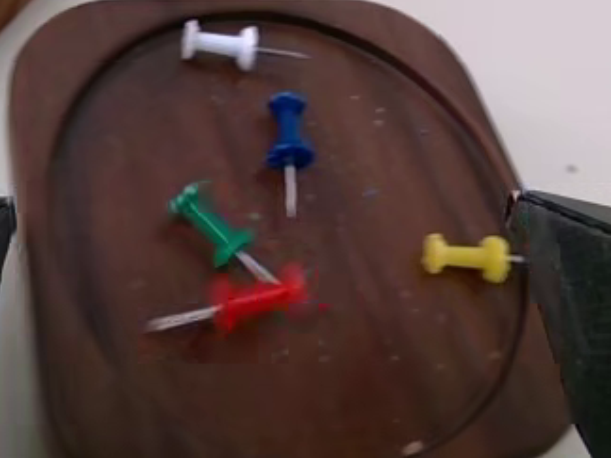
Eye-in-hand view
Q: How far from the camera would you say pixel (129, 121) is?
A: 5.0 inches
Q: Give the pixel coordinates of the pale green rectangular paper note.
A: I can't see the pale green rectangular paper note here.
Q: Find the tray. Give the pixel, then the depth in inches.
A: (142, 457), 4.1 inches
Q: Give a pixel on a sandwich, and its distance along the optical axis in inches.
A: The camera can't see the sandwich from here.
